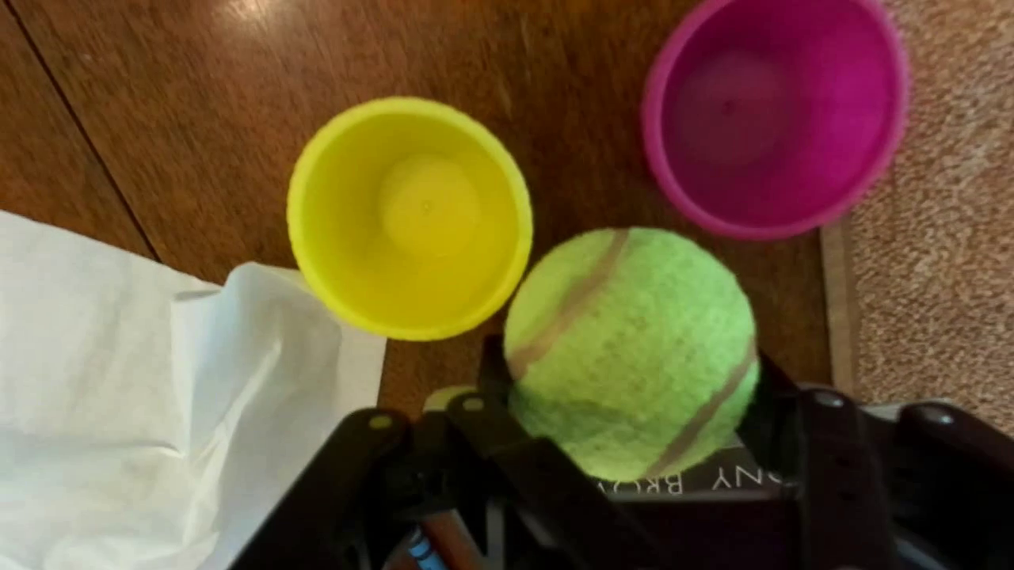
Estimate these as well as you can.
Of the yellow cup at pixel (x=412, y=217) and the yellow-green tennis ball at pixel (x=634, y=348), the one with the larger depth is the yellow cup.
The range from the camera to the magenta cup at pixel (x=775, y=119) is sixteen centimetres.
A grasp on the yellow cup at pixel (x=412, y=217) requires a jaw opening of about six centimetres.
